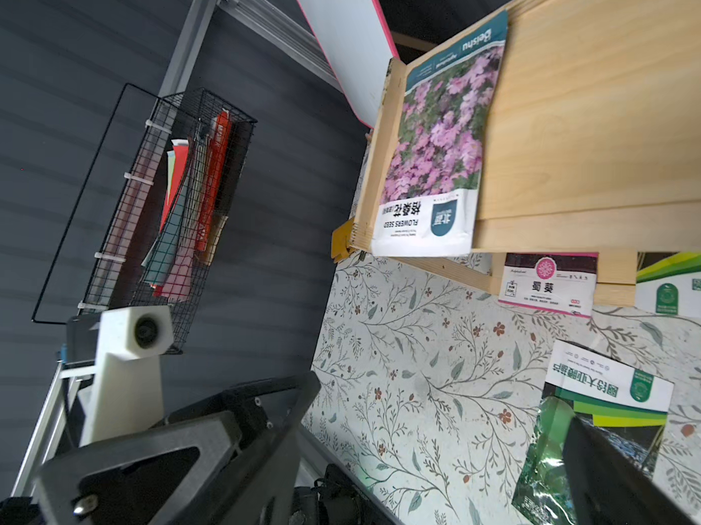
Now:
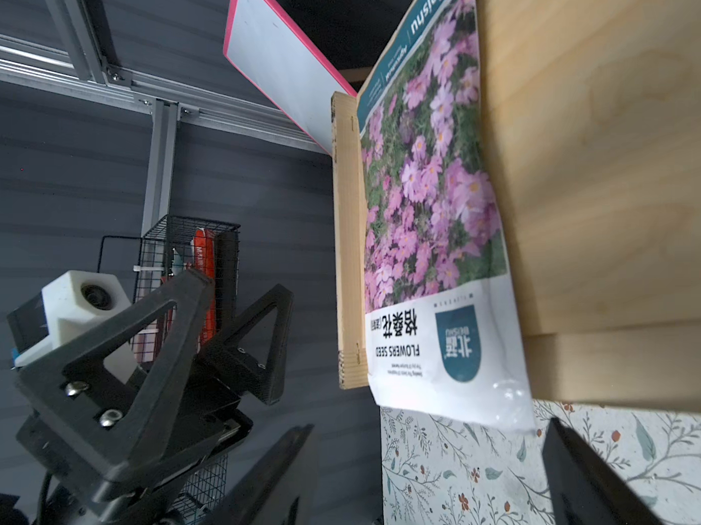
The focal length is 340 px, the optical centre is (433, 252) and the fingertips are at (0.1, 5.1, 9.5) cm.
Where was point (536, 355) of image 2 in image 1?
[477, 228]
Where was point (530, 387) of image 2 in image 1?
[471, 238]
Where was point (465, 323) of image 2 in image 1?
[449, 208]
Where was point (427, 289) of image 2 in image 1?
[431, 192]
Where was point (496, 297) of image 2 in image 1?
[469, 198]
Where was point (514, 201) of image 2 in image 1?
[489, 159]
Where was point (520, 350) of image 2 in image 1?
[472, 222]
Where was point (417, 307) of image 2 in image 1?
[422, 200]
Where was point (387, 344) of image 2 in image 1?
[395, 220]
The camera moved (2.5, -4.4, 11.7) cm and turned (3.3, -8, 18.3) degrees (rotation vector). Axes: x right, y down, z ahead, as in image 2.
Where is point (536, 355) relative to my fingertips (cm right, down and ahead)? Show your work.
Same point in image 1: (477, 228)
Lens distortion: small
Without the rotation = (477, 228) rotated by (-3.3, 8, -18.3) degrees = (518, 226)
Disparity in y = 226 − 355 = -129 px
Pixels from centre = 226 − 252 = -26 px
Depth = (focal length × move down − pixels from centre × move ahead) ÷ disparity = (340 × (-4.4) − (-26) × 11.7) ÷ (-129) = (-1496 − (-304.2)) ÷ (-129) = -1191.8 ÷ (-129) = 9.2 cm
Right of the camera ≈ 2.8 cm
Down from the camera ≈ 2.6 cm
From the fingertips = (right, down, depth) − fingertips = (2.8, 2.6, 9.2) − (0.1, 5.1, 9.5) = (2.7, -2.5, -0.3) cm
Between the fingers? no
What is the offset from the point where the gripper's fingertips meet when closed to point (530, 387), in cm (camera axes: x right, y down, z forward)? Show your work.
Same point in image 1: (471, 238)
Lens distortion: small
Without the rotation = (471, 238) rotated by (-3.3, 8, -18.3) degrees = (516, 238)
Disparity in y = 238 − 387 = -149 px
Pixels from centre = 238 − 252 = -14 px
Depth = (focal length × move down − pixels from centre × move ahead) ÷ disparity = (340 × (-4.4) − (-14) × 11.7) ÷ (-149) = (-1496 − (-163.8)) ÷ (-149) = -1332.2 ÷ (-149) = 8.9 cm
Right of the camera ≈ 2.6 cm
Down from the camera ≈ 3.3 cm
From the fingertips = (right, down, depth) − fingertips = (2.6, 3.3, 8.9) − (0.1, 5.1, 9.5) = (2.5, -1.8, -0.6) cm
Between the fingers? maybe
